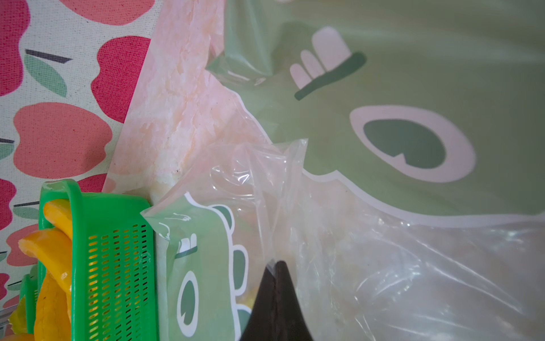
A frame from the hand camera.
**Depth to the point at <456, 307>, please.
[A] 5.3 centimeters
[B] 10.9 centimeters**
B

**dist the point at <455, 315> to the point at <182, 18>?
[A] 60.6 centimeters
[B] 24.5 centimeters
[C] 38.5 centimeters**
C

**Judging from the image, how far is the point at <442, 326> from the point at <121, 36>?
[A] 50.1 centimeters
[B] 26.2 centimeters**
A

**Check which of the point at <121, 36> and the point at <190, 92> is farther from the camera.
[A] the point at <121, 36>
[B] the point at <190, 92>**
A

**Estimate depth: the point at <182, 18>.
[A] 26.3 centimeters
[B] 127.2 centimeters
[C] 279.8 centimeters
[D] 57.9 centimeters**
A

